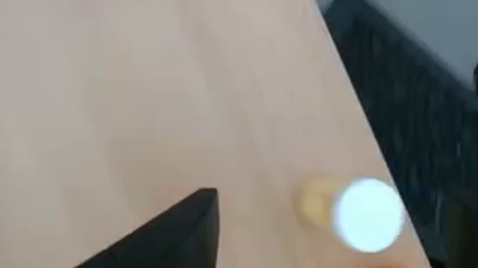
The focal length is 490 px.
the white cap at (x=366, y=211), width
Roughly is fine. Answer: 3 cm
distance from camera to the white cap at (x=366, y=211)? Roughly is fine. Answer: 18 cm
